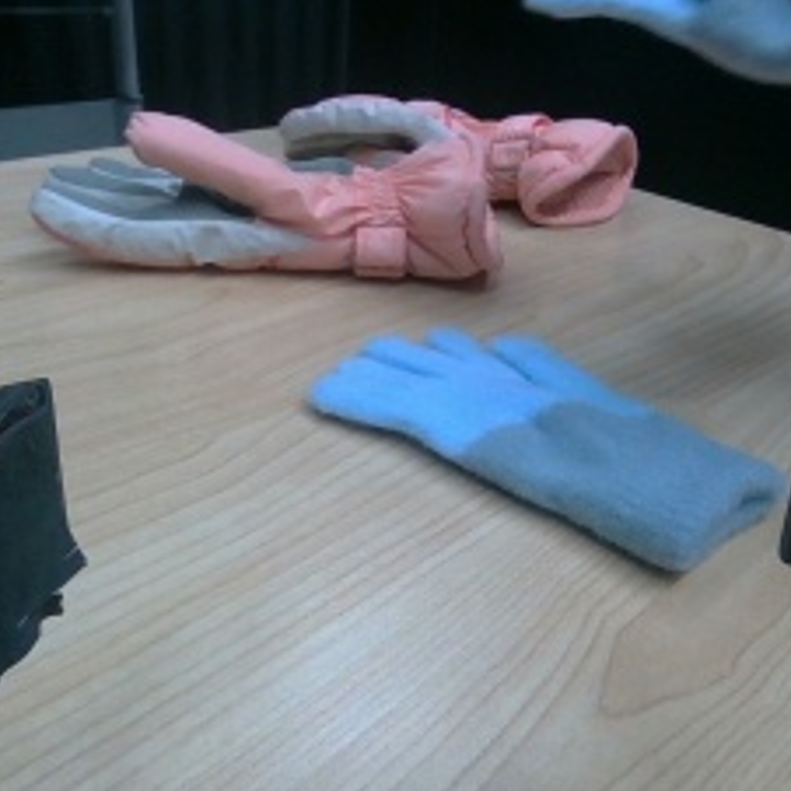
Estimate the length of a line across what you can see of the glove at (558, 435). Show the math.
Actual size: about 12.8 cm
Endpoints: (365, 347), (750, 523)
Size in the image = sqrt((750 - 365)^2 + (523 - 347)^2) = 423 px
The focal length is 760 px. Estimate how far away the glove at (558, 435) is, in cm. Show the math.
Distance = focal length * actual size / size in the image = 760 * 12.8 / 423 = 23.0 cm
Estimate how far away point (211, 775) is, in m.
0.138
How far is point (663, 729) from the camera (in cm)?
15.2
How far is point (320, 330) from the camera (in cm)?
29.9
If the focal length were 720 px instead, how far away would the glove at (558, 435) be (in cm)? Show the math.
Distance = focal length * actual size / size in the image = 720 * 12.8 / 423 = 21.8 cm
